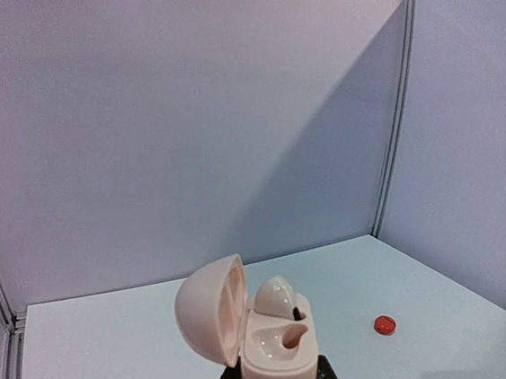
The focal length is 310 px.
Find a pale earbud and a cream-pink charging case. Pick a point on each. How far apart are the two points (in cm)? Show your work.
Pale earbud: pixel (276, 298), depth ≈ 9.0 cm
Cream-pink charging case: pixel (220, 325), depth ≈ 7.2 cm
Offset in the image plane ≈ 1.4 cm
Depth offset = 9.0 - 7.2 = 1.8 cm
Straight-line distance = √(offset in the image plane² + depth offset²) = √(1.4² + 1.8²) = 2.3 cm
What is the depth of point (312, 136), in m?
0.816
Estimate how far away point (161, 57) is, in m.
0.522
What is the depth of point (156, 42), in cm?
50.4
